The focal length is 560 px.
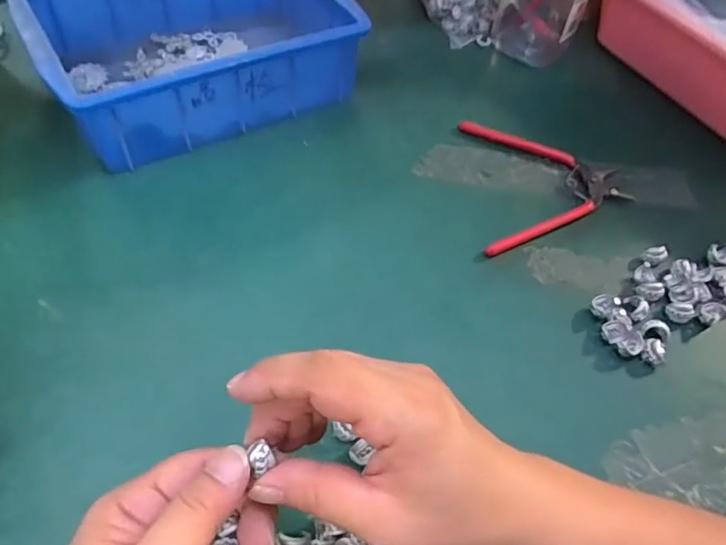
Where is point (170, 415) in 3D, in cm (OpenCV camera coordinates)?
(-11.0, 8.2, 32.0)

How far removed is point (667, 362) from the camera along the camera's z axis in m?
0.36

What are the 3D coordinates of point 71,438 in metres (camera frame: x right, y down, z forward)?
(-0.161, 0.092, 0.309)

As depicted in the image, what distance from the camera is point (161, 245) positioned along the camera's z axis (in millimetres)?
391

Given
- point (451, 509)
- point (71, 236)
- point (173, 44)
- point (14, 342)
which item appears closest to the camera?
point (451, 509)

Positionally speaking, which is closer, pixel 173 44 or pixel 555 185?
pixel 555 185

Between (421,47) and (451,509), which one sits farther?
(421,47)

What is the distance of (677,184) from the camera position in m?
0.46

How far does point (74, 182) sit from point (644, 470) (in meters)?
0.43

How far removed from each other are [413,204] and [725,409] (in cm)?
24.4

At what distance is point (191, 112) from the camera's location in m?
0.42

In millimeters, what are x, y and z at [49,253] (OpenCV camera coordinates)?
(-210, -13, 374)

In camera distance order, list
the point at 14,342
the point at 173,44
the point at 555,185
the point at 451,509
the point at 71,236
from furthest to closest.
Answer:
1. the point at 173,44
2. the point at 555,185
3. the point at 71,236
4. the point at 14,342
5. the point at 451,509

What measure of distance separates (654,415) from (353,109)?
1.081ft

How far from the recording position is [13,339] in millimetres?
337

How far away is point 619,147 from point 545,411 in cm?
25.7

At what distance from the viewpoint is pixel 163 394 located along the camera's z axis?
0.33 m

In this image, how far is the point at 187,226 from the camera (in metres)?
0.40

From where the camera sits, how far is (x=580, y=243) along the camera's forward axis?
42.2cm

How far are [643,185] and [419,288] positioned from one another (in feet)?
0.72

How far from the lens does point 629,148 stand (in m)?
0.48

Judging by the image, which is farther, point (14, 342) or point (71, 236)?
point (71, 236)

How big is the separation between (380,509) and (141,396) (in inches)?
7.12
